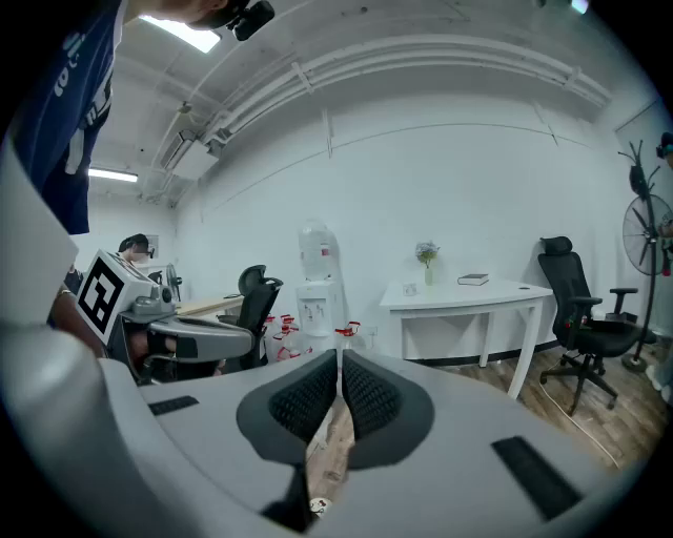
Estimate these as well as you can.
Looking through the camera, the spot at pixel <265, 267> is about 1.087 m away.
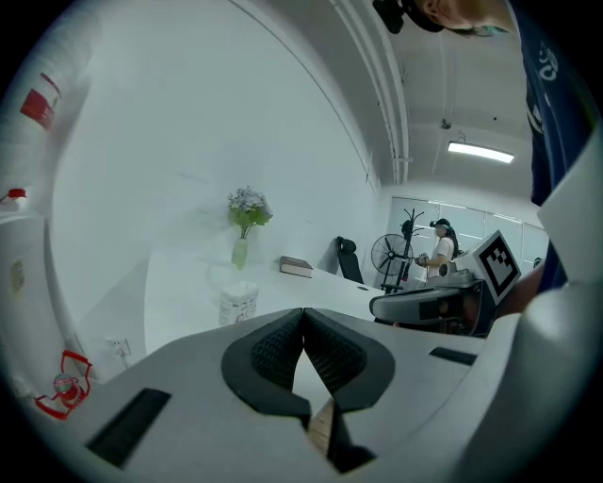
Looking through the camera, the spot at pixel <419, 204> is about 2.837 m away.
